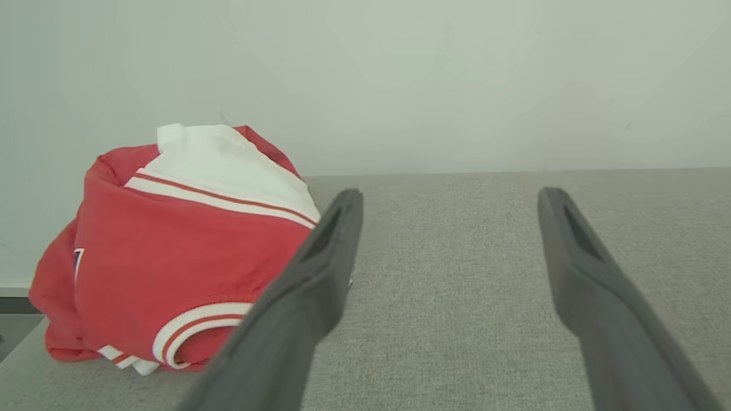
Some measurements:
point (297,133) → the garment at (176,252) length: 40.6 centimeters
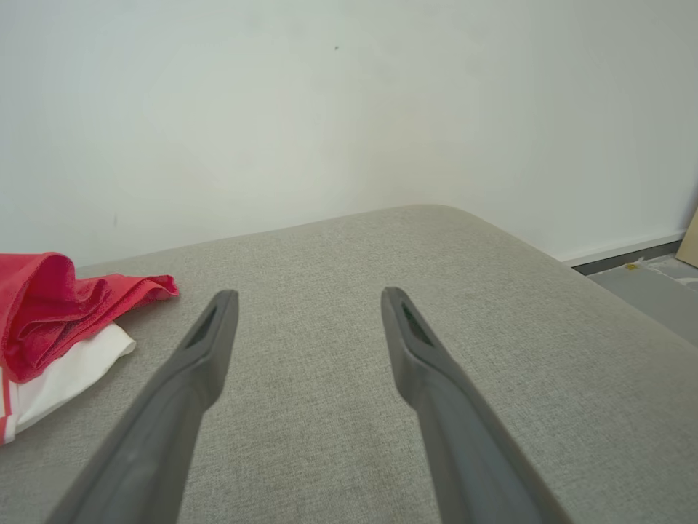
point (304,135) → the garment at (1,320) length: 46.2 centimeters
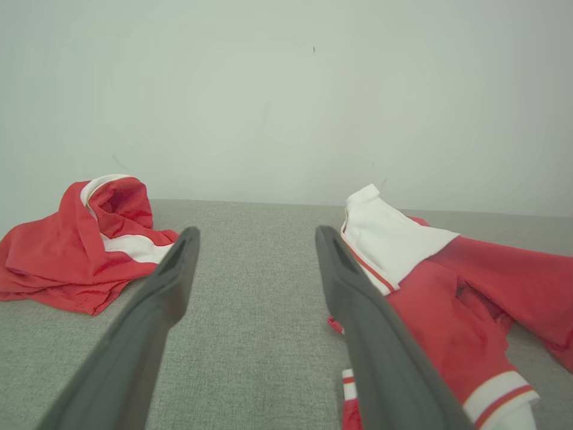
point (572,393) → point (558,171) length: 64.4 centimeters
